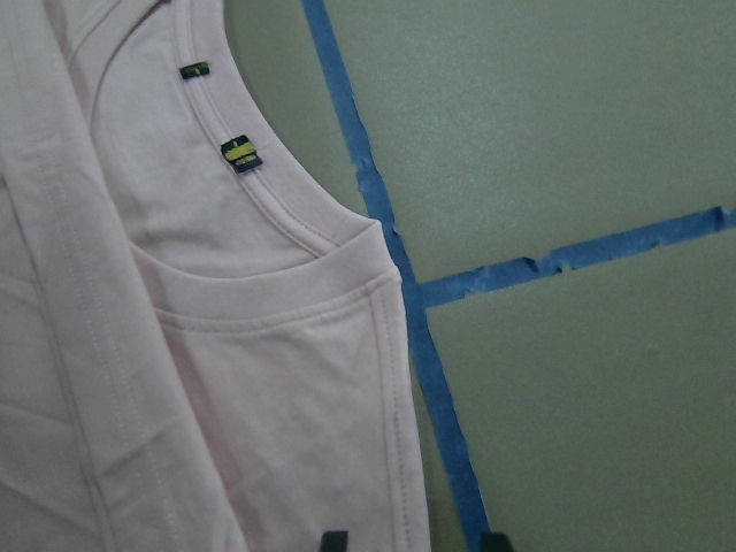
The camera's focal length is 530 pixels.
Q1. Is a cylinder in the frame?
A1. No

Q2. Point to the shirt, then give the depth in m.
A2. 231,381, 0.185m

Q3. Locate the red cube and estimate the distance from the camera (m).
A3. This image doesn't seem to have a red cube in it.

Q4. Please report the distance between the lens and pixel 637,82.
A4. About 0.231m from the camera.

